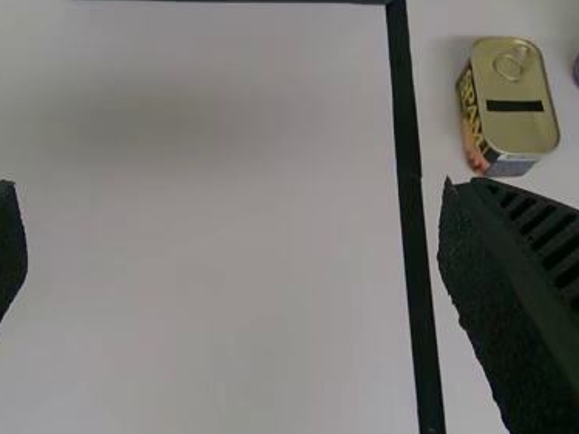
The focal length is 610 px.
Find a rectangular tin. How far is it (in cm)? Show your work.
Location: (510, 124)
Edges: (499, 37), (516, 175)
Size in the image = √((516 − 499)² + (175 − 37)²) = 139 px
True size ≈ 10.8 cm
Depth = focal length × true size / size in the image = 610 × 10.8 / 139 = 47.4 cm
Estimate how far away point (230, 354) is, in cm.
41.3
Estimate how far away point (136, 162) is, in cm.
47.2
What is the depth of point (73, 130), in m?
0.483
